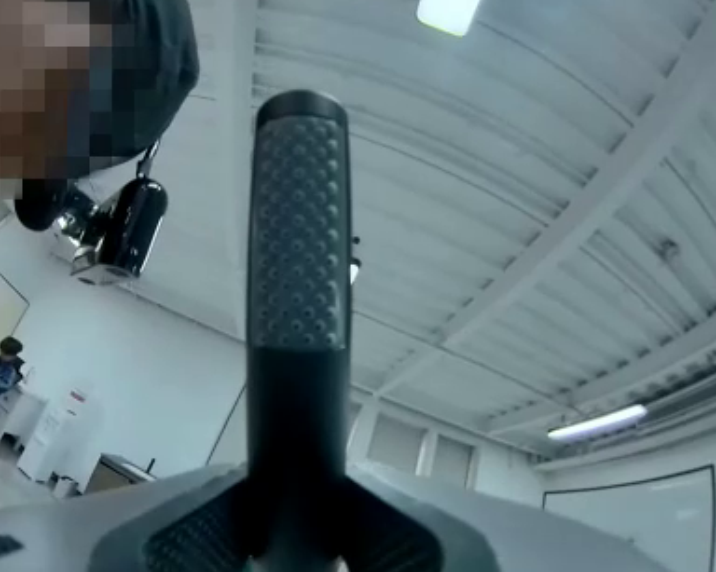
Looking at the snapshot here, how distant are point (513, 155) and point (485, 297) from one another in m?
0.948

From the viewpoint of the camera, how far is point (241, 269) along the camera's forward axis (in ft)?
7.240

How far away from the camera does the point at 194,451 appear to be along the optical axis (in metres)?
2.388

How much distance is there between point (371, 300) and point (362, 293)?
109 millimetres

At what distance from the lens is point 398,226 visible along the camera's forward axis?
5.961ft

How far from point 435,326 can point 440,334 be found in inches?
3.30

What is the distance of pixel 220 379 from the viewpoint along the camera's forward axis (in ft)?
9.619

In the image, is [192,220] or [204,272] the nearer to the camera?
[192,220]

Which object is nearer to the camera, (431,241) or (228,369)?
(431,241)

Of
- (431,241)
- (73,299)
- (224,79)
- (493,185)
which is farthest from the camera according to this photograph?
(73,299)

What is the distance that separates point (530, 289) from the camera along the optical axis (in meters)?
1.894

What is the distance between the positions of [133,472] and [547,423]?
4.703 m

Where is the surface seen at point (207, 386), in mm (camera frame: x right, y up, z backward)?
(-1733, -1170, -2823)

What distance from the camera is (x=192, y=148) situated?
5.367ft

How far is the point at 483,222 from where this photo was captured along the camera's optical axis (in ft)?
5.366

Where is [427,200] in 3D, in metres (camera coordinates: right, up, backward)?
(0.409, 0.495, -1.630)

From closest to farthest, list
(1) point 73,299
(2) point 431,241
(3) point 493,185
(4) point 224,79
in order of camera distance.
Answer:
(4) point 224,79 < (3) point 493,185 < (2) point 431,241 < (1) point 73,299

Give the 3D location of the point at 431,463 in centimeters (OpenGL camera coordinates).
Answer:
(103.1, -223.6, -322.6)

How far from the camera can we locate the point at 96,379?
228.5 centimetres

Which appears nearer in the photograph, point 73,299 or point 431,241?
point 431,241

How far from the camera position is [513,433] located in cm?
345.9

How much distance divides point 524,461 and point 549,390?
1.814 metres

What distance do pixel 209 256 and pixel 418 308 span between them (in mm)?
1962
